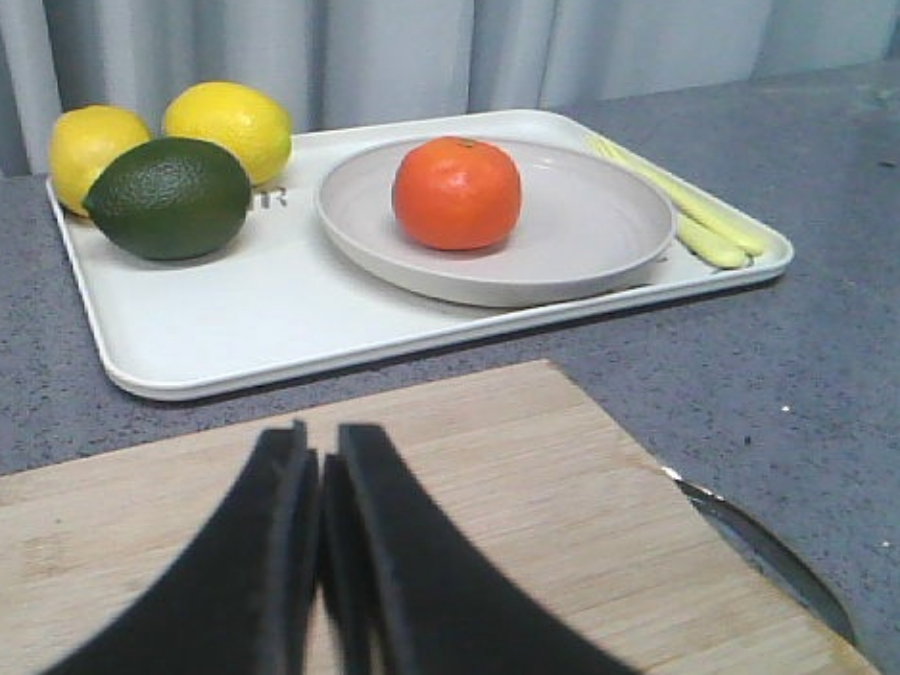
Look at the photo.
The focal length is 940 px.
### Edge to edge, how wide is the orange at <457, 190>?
Close to 2.7 inches.

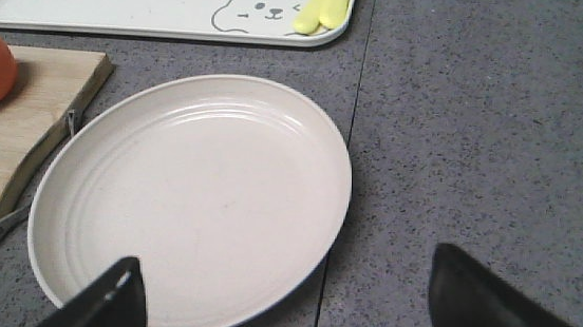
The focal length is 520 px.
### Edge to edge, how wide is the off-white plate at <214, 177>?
Close to 7.6 inches.

